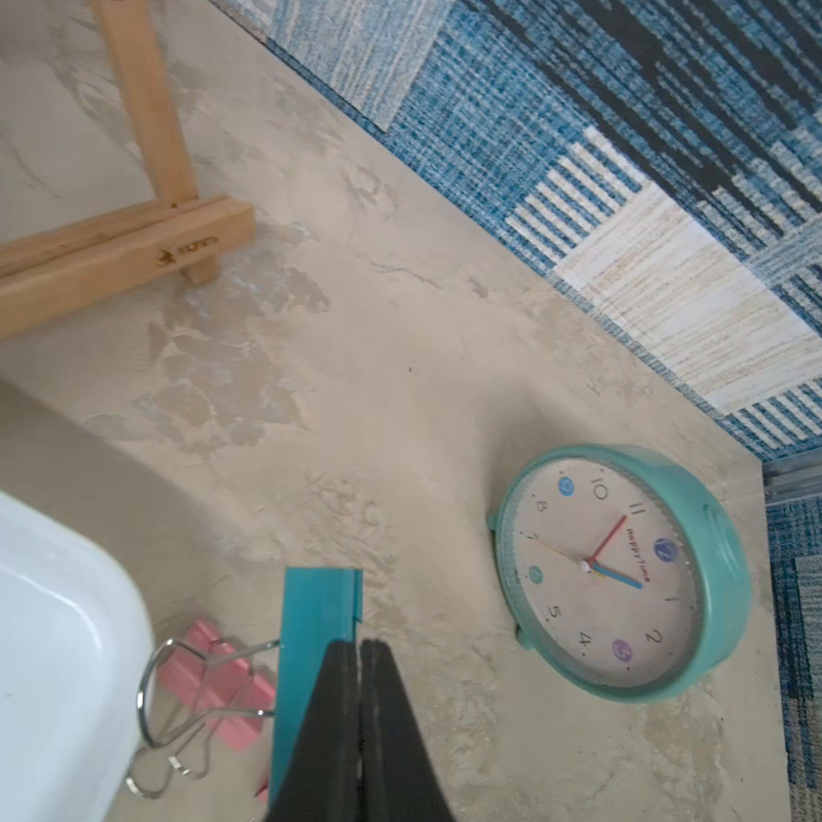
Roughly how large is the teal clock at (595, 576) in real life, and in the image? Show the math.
Real size ≈ 12.8 cm
Endpoints: (507, 601), (737, 538)
Size in the image = √((737 − 507)² + (601 − 538)²) = 238 px
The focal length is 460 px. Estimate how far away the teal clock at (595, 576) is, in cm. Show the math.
Distance = focal length × real size / size in the image = 460 × 12.8 / 238 = 24.7 cm
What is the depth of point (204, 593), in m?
0.231
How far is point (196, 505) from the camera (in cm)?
24.5
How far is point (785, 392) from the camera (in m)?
0.478
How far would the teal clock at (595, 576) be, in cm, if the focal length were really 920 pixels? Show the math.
Distance = focal length × real size / size in the image = 920 × 12.8 / 238 = 49.5 cm
